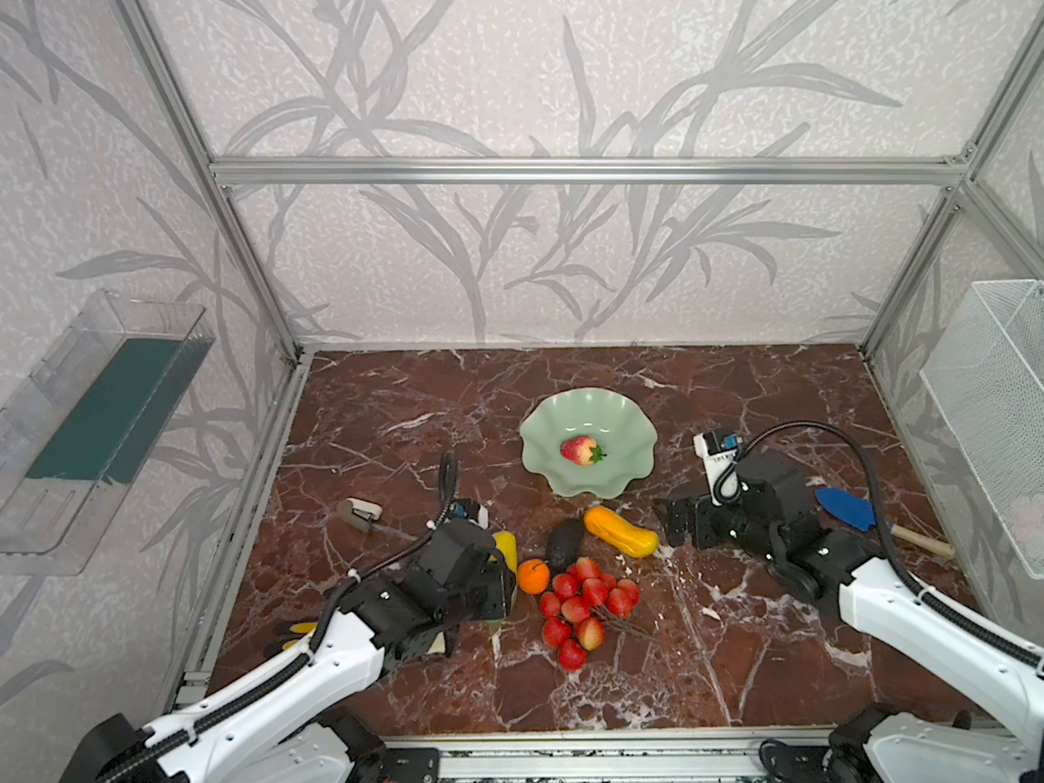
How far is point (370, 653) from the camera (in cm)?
54.1
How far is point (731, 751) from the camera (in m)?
0.788
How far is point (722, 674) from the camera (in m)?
0.841
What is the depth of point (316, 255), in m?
1.106
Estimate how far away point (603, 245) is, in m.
1.106
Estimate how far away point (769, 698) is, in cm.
82.2
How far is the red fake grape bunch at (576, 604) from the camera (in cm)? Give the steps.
Physical size ~ 9.7 cm
Edges: (550, 581), (603, 628)
Size in pixels = sqrt((603 - 550)**2 + (628 - 581)**2) = 71 px
Focal length ~ 610 px
Distance from the camera = focal length * physical size / size in pixels = 610 * 9.7 / 71 = 83.3 cm
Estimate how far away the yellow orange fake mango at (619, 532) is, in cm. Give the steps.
Physical size ~ 11.9 cm
Edges: (583, 516), (655, 548)
Size in pixels = sqrt((655 - 583)**2 + (548 - 516)**2) = 79 px
Distance from the camera = focal length * physical size / size in pixels = 610 * 11.9 / 79 = 91.9 cm
